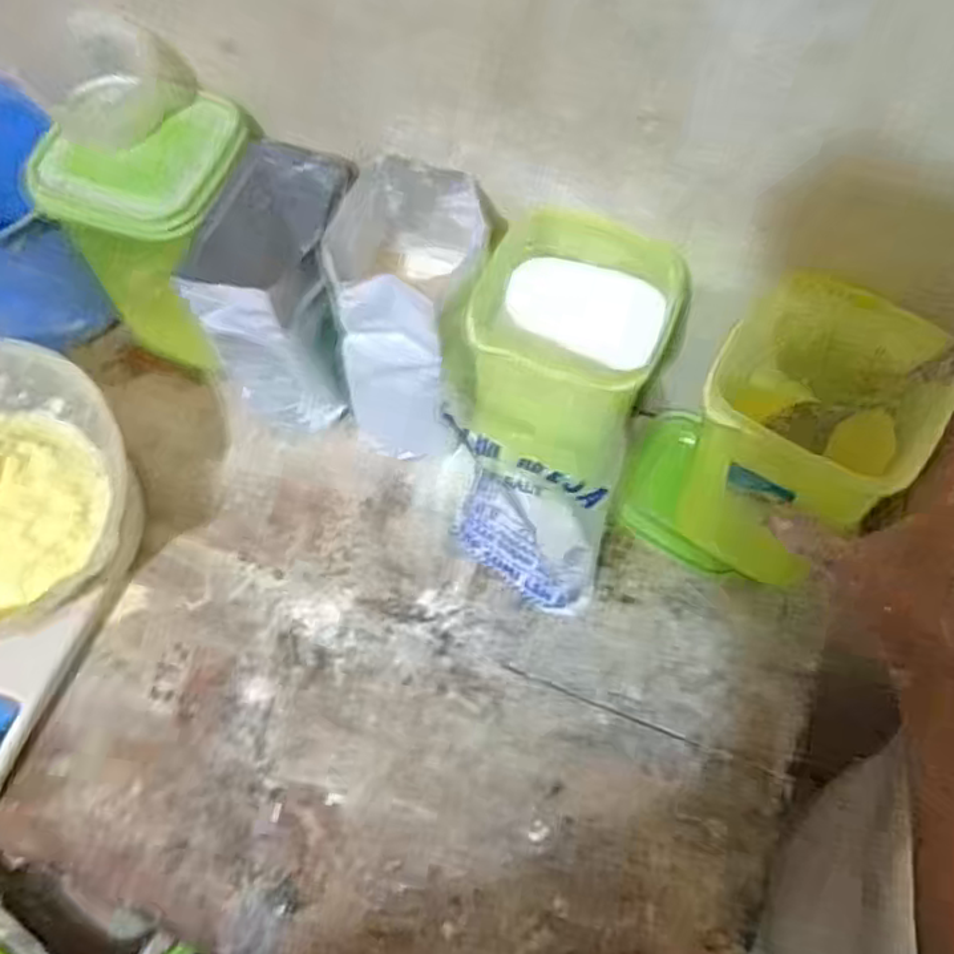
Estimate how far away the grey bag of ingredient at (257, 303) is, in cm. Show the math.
Edges: (277, 141), (266, 420)
Actual span ≈ 17.2 cm
Span in the image = sqrt((277 - 266)^2 + (420 - 141)^2) = 279 px
Focal length ≈ 830 px
Distance = focal length * actual span / span in the image = 830 * 17.2 / 279 = 51.2 cm
